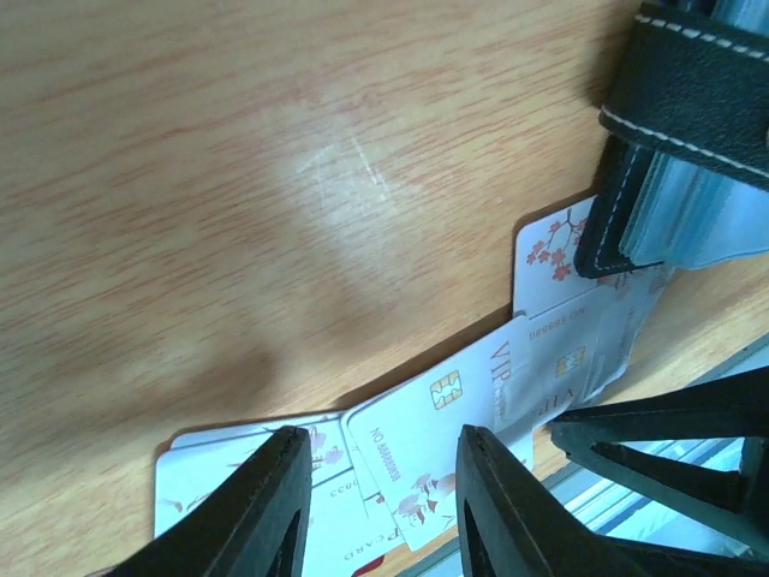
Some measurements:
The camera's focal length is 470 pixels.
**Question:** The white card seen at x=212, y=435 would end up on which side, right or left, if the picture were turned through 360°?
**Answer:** left

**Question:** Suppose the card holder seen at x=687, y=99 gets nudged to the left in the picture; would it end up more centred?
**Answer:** yes

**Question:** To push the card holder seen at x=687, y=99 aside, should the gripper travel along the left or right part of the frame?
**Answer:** right

